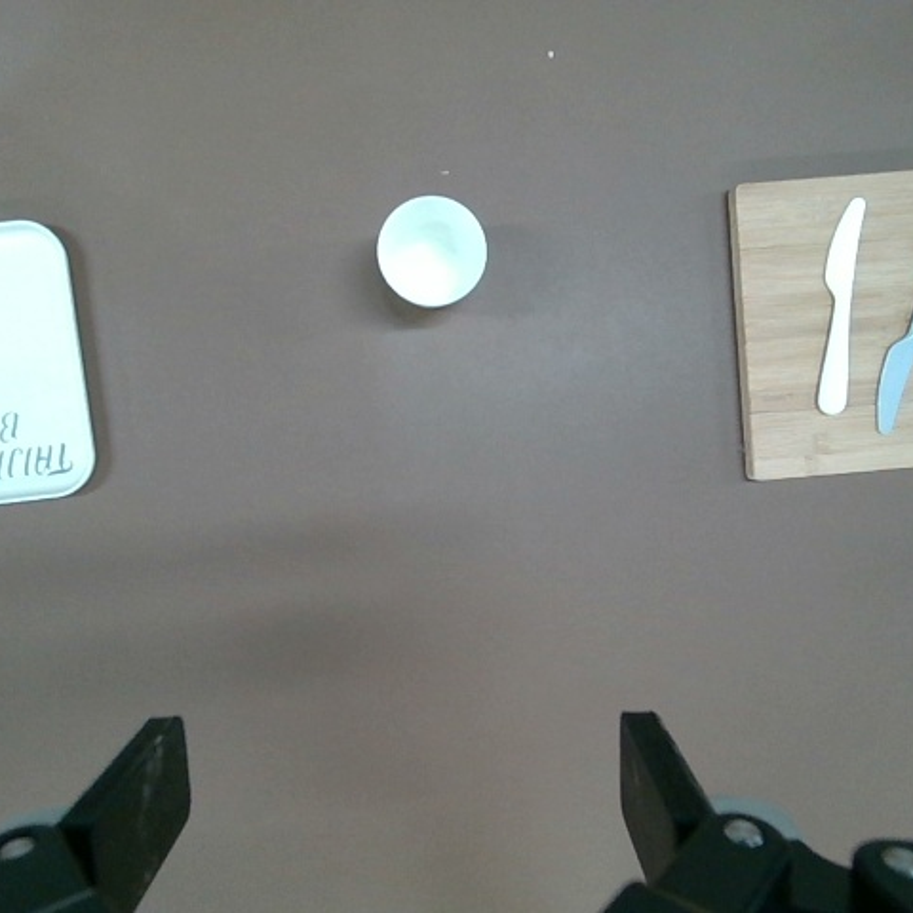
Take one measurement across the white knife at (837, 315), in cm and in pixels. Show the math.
True size ≈ 16.8 cm
Opposite edges: (828, 413), (848, 205)
Size in the image = √((848 - 828)² + (413 - 205)²) = 209 px
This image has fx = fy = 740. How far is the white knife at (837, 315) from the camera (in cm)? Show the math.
Depth = focal length · true size / size in the image = 740 · 16.8 / 209 = 59.5 cm
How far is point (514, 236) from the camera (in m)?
0.595
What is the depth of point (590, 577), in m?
0.612
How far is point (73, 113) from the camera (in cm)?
58.0
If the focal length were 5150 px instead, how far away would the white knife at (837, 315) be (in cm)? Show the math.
Depth = focal length · true size / size in the image = 5150 · 16.8 / 209 = 414.0 cm
